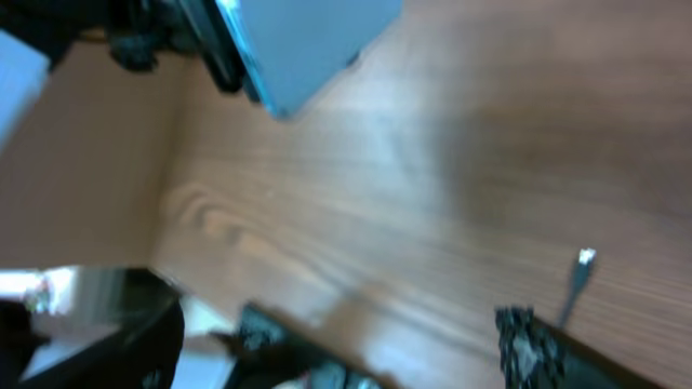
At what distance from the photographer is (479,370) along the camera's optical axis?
0.382 meters

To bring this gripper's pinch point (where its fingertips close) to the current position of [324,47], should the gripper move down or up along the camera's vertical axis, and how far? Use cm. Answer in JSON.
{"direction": "up", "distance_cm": 11.7}

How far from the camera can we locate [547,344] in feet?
0.242

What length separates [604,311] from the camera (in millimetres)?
321

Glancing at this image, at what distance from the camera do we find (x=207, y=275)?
2.336 ft

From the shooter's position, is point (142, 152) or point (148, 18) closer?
point (148, 18)

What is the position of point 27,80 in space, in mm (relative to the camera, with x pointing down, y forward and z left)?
(-70, 216, 195)

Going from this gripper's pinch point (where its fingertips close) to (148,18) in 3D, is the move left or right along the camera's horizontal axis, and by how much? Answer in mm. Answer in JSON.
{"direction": "left", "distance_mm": 135}

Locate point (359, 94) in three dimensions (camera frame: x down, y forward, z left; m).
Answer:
(-0.147, 0.520, -0.025)

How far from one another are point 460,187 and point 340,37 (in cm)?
26.9

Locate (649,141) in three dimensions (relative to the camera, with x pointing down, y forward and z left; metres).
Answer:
(-0.048, 0.315, -0.278)

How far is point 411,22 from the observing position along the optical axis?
1.572 feet

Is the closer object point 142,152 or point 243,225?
point 243,225

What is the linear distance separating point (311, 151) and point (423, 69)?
212 millimetres

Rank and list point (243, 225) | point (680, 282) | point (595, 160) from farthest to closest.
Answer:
point (243, 225), point (595, 160), point (680, 282)

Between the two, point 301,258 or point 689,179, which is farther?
point 301,258

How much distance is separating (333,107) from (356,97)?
0.044 metres

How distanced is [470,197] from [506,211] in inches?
1.65

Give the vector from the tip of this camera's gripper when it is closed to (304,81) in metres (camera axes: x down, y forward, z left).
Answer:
(-0.097, 0.099, 0.021)

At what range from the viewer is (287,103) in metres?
0.189

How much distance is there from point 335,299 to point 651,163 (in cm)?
39.3

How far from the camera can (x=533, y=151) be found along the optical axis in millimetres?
371

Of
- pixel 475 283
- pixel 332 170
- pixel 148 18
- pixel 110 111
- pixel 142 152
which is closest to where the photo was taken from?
pixel 148 18

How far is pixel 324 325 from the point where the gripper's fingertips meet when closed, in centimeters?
45.2

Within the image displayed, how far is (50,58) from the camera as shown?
22.2 centimetres

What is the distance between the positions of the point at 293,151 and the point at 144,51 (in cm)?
33.6

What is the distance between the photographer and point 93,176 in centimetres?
74.8
